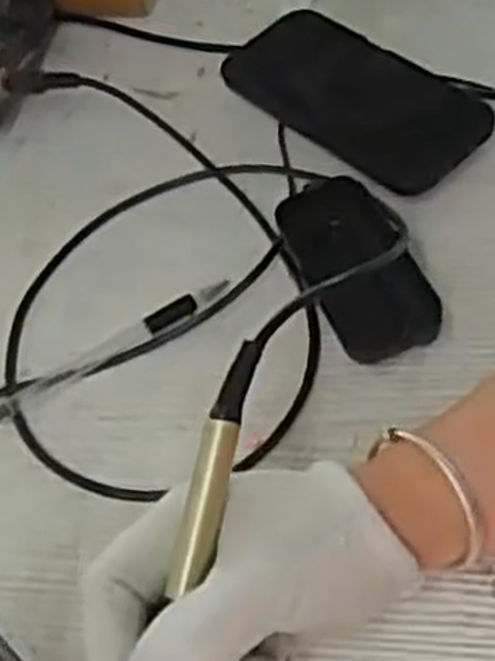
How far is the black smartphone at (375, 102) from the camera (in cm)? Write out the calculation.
Opposite edges: (258, 33), (464, 162)
Real span parallel to the image plane ≈ 14.6 cm
Span in the image = √((464 − 258)² + (162 − 33)²) = 243 px
Focal length ≈ 1000 px
Distance from the camera = focal length × real span / span in the image = 1000 × 14.6 / 243 = 60.1 cm
